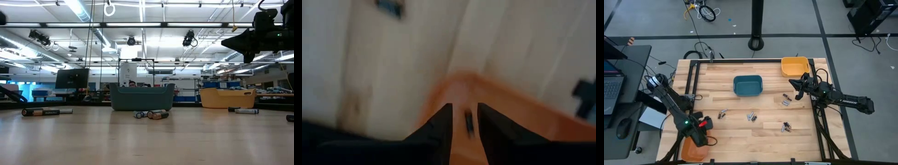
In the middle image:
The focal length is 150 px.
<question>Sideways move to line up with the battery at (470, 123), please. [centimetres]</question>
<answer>Right 1.9cm.</answer>
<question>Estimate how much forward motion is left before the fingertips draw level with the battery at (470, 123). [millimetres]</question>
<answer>Approx. 92mm.</answer>
